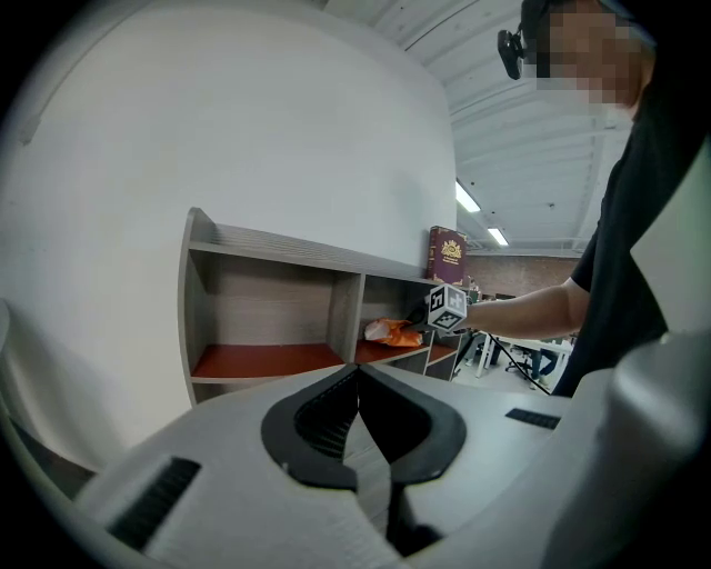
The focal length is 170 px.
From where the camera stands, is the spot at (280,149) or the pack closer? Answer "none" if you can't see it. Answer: the spot at (280,149)
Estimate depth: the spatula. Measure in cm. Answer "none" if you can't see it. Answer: none
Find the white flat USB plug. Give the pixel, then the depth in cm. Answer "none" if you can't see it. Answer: none
